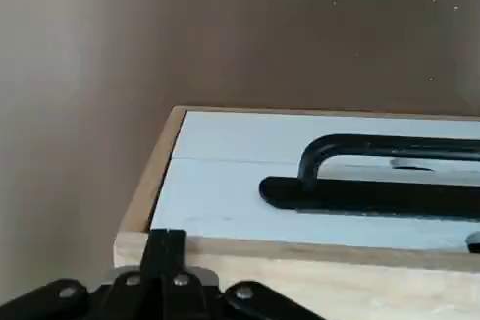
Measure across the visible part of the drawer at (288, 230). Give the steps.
True size ≈ 16.0 cm
Edges: (120, 225), (465, 237)
Size in the image = sqrt((465 - 120)^2 + (237 - 225)^2) = 345 px
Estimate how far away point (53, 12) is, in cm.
33.5
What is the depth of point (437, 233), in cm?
17.6
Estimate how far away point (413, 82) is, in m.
0.326
